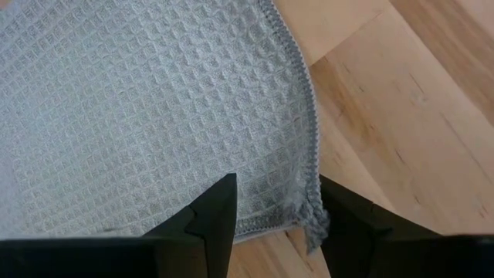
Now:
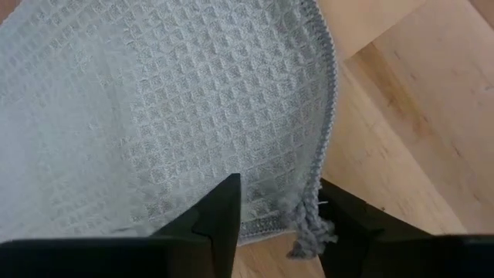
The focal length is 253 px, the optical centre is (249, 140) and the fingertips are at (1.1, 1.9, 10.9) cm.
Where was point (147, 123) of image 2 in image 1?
[130, 133]
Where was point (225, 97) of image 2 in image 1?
[199, 105]
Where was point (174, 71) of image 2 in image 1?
[148, 82]
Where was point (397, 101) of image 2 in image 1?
[347, 111]
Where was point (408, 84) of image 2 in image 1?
[357, 96]
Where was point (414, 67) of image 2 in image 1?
[362, 80]
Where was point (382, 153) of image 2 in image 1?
[335, 159]
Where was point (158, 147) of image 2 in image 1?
[142, 154]
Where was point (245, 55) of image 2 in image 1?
[216, 66]
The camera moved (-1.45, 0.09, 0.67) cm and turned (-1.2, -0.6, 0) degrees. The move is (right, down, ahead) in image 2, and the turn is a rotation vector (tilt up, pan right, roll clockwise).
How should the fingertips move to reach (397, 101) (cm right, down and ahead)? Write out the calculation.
Same point in image 1: (347, 111)
Lens distortion: small
With the camera's turn undone = (347, 111) rotated by (1.2, 0.6, 0) degrees = (350, 105)
Parallax in x = 350 - 397 = -47 px
Pixels from centre = 350 - 249 = 101 px
Depth = (focal length * move right - pixels from centre * move ahead) / parallax = (253 * (-1.45) - 101 * 0.67) / (-47) = (-366.85 - 67.67) / (-47) = -434.52 / (-47) = 9.2 cm
Right of the camera = (x - centre x) * depth / focal length = (397 - 249) * 9.2 / 253 = 5.4 cm
Down from the camera = (y - centre y) * depth / focal length = (101 - 140) * 9.2 / 253 = -1.4 cm
Offset = (right, down, depth) - fingertips = (5.4, -1.4, 9.2) - (1.1, 1.9, 10.9) = (4.3, -3.3, -1.7) cm
Between the fingers? no
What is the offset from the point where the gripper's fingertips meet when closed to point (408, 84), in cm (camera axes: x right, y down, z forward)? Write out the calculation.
Same point in image 1: (357, 96)
Lens distortion: small
With the camera's turn undone = (357, 96) rotated by (1.2, 0.6, 0) degrees = (361, 90)
Parallax in x = 361 - 408 = -47 px
Pixels from centre = 361 - 249 = 112 px
Depth = (focal length * move right - pixels from centre * move ahead) / parallax = (253 * (-1.45) - 112 * 0.67) / (-47) = (-366.85 - 75.04) / (-47) = -441.89 / (-47) = 9.4 cm
Right of the camera = (x - centre x) * depth / focal length = (408 - 249) * 9.4 / 253 = 5.9 cm
Down from the camera = (y - centre y) * depth / focal length = (84 - 140) * 9.4 / 253 = -2.1 cm
Offset = (right, down, depth) - fingertips = (5.9, -2.1, 9.4) - (1.1, 1.9, 10.9) = (4.8, -4.0, -1.5) cm
Between the fingers? no
